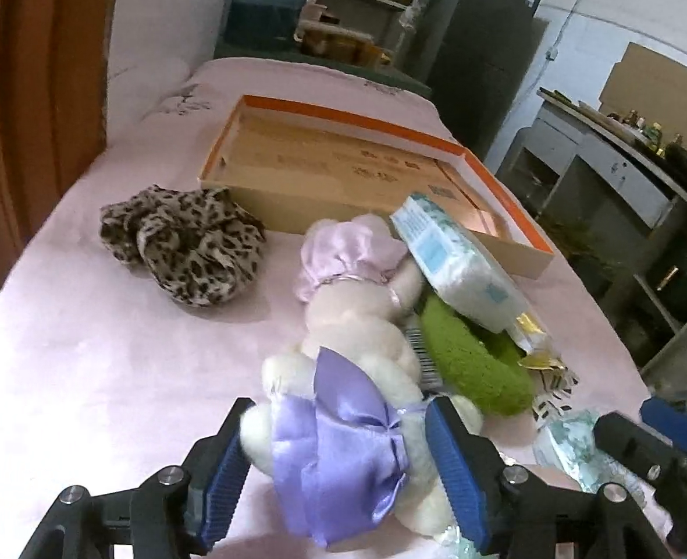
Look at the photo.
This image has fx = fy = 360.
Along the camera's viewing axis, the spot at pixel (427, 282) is 7 in out.
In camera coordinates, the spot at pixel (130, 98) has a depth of 13 in.
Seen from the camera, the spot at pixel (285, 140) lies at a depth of 14 in.
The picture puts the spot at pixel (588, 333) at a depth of 11 in.
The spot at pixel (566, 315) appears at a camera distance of 11 in.
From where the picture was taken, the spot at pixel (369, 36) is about 43 in away.
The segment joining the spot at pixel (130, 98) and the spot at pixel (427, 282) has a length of 15 in.
